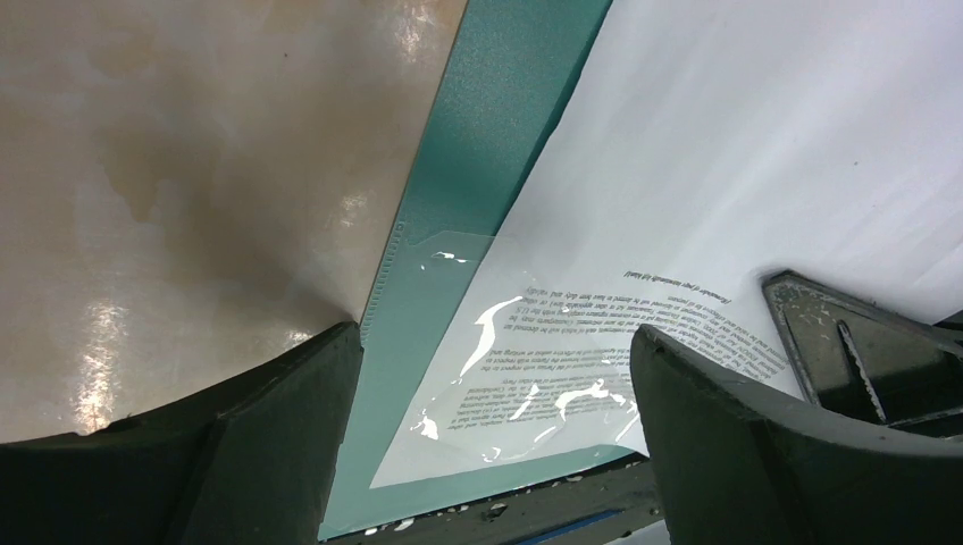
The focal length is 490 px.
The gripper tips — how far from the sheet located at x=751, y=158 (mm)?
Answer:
approx. 132 mm
